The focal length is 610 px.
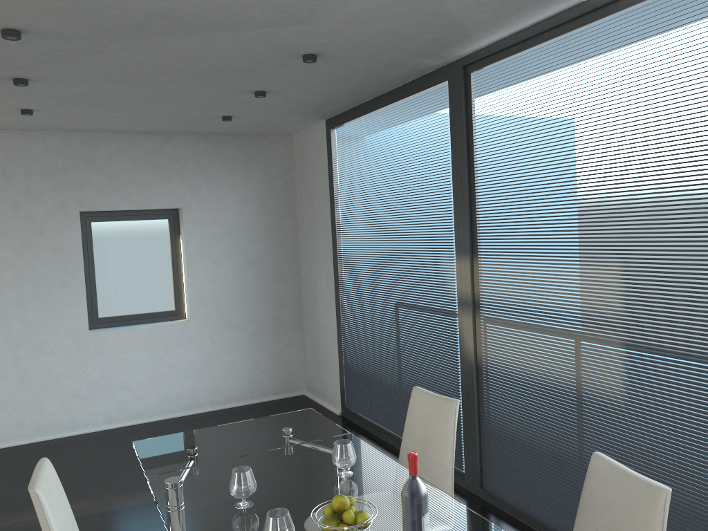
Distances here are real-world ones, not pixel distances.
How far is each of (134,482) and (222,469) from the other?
85.1 inches

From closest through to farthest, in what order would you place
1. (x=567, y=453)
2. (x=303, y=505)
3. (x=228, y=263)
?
1. (x=303, y=505)
2. (x=567, y=453)
3. (x=228, y=263)

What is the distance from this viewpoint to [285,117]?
5.28 meters

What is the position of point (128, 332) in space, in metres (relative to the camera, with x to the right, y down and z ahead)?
(-2.09, 0.62, 5.68)

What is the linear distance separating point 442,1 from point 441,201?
149 cm

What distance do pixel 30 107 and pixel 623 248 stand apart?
13.2 ft

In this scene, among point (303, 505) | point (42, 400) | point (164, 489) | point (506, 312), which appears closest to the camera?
point (303, 505)

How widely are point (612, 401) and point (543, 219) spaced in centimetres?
96

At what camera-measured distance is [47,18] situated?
2685 mm

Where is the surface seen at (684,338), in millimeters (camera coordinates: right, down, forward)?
(1359, 300, 2525)

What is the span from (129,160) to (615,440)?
466cm

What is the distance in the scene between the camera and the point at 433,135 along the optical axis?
399 cm

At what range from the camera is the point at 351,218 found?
5.19 m

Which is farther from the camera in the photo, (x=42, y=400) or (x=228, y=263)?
(x=228, y=263)

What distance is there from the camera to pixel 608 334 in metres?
2.83

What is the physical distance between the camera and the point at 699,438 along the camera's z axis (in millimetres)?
2469

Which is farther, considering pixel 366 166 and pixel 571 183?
pixel 366 166

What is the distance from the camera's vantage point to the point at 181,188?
5.85 meters

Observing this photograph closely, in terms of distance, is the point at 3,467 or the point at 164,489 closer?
the point at 164,489

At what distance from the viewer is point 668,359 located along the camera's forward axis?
2574 mm

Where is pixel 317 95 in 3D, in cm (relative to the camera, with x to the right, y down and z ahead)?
(-27, -125, 449)

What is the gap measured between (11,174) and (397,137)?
11.0 ft

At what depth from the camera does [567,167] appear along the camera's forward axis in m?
3.02
